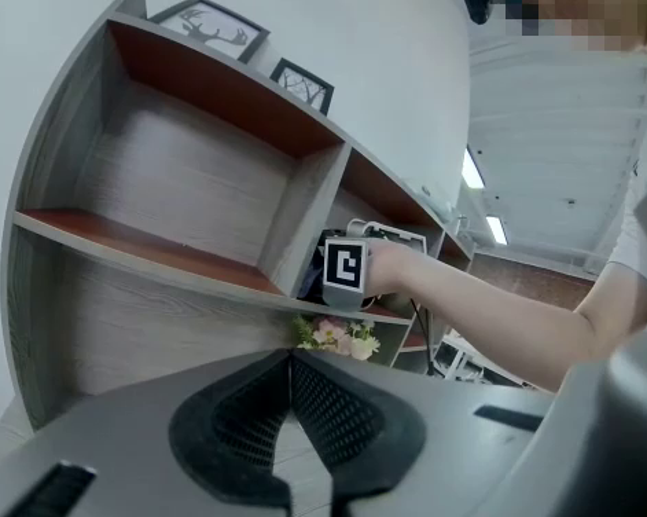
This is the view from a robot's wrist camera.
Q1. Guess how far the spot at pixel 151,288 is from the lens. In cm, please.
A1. Around 25.2cm

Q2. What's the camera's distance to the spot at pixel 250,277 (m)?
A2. Around 0.263m

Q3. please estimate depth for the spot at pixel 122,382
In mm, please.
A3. Around 241mm

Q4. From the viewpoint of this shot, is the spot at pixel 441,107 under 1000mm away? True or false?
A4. True

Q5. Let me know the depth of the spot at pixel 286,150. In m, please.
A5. Around 0.309m

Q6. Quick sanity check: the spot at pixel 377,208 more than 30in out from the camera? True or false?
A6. False

